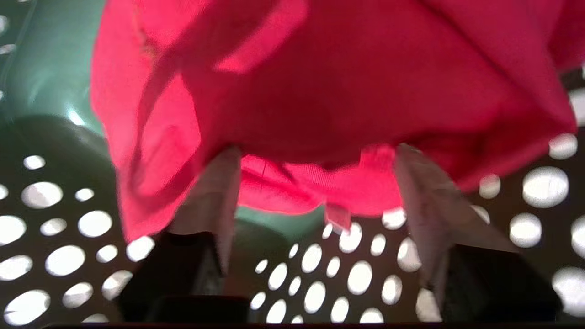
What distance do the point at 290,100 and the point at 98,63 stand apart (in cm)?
10.3

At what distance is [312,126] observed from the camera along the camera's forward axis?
0.155 metres

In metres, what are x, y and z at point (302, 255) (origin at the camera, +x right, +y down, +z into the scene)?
(0.007, 0.080, 0.261)

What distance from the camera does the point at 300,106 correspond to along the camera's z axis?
0.493 ft

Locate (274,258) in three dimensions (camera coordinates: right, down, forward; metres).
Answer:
(-0.018, 0.088, 0.278)

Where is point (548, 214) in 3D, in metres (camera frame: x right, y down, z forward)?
(0.124, 0.025, 0.144)

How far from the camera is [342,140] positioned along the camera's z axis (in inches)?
6.24

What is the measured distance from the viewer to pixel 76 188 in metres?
0.218

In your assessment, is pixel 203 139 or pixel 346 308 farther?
pixel 346 308

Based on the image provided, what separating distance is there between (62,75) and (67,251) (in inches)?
4.55

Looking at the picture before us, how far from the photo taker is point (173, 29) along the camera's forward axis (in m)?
0.133

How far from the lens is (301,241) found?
27.3cm

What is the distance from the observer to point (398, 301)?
183mm

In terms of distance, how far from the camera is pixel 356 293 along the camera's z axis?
0.675ft

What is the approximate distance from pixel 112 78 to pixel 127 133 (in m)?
0.030

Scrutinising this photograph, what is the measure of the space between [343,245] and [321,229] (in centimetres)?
3.1

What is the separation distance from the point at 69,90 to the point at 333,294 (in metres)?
0.232

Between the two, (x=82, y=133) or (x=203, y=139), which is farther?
(x=82, y=133)

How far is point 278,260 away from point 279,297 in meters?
0.035

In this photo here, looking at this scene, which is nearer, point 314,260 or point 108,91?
point 108,91

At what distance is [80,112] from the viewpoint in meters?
0.210
